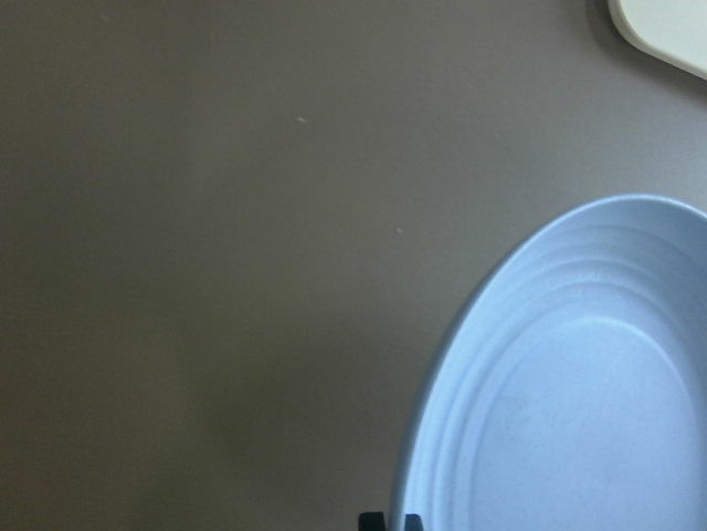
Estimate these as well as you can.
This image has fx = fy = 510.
Operator: What's the depth to point (223, 89)? (in cm)
Robot: 23 centimeters
Operator: Camera distance of point (38, 116)? (in cm)
Robot: 21 centimeters
Operator: In this picture, how far from the camera is point (85, 230)? (in cm)
Robot: 21 centimeters
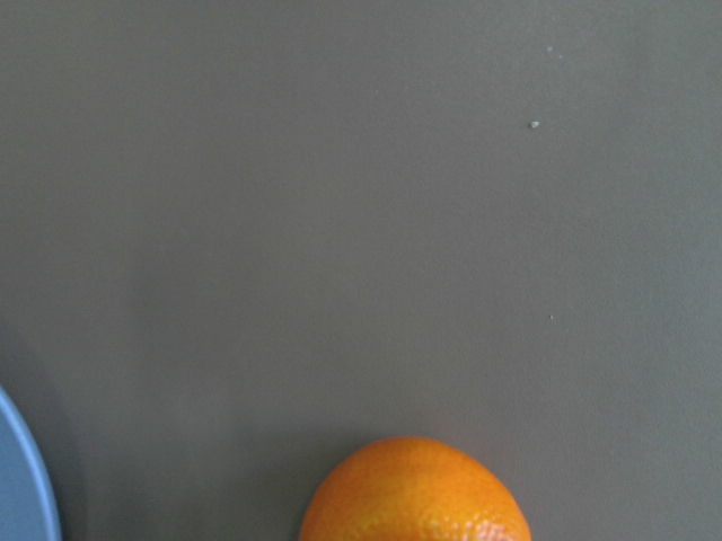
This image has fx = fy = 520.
Operator: What's the depth to point (178, 477)? (in cm)
Robot: 20 centimeters
Operator: Camera distance of point (129, 344)? (in cm)
Robot: 21 centimeters
Operator: In this picture, how far from the camera is point (428, 435)? (in cm)
Robot: 20 centimeters
